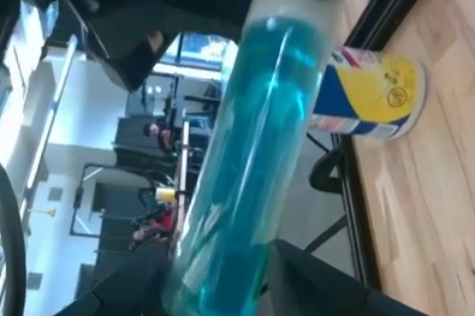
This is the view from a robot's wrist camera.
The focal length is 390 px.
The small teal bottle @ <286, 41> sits 5.8 cm from the gripper's fingertips.
